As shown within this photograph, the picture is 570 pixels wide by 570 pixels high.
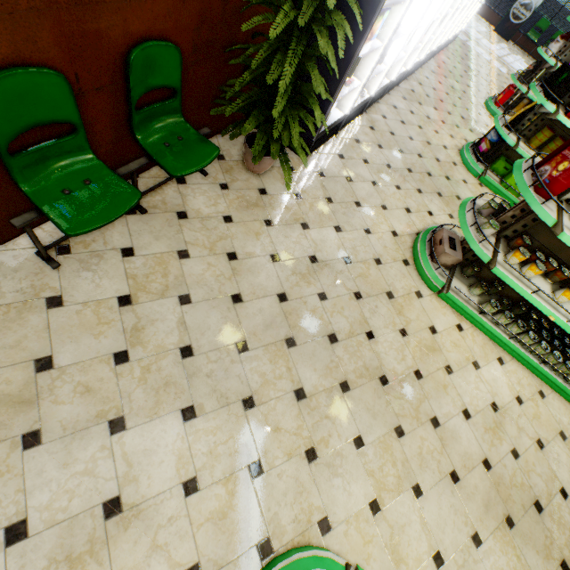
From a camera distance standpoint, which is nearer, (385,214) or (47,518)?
(47,518)

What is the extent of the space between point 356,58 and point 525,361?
3896mm

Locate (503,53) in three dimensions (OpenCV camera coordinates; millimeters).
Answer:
(8733, -9231, 11383)

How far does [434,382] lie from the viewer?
2918mm

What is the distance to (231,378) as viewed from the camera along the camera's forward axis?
88.2 inches

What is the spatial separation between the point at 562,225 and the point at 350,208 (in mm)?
2035

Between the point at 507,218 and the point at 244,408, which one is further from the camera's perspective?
the point at 507,218

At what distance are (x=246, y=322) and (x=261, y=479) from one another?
1.16 meters

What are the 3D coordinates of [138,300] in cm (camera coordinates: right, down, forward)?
(-116, 12, 226)

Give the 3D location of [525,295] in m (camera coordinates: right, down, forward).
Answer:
(2.46, 0.11, 2.92)

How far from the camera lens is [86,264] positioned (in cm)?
225

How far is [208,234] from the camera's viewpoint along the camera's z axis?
276 cm

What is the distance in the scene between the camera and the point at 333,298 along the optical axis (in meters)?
2.95

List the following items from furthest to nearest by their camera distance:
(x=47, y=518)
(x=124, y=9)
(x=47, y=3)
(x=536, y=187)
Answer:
(x=536, y=187)
(x=124, y=9)
(x=47, y=518)
(x=47, y=3)

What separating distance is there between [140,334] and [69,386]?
20.3 inches

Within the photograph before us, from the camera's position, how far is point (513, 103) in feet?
24.3

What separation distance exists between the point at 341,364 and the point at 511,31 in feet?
59.5

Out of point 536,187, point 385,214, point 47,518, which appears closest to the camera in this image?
point 47,518

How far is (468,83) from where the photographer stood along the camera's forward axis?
7.94m

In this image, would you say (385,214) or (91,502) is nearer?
(91,502)

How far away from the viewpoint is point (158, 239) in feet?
8.38

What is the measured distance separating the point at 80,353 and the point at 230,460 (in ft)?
4.20

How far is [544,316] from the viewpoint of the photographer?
3584 mm
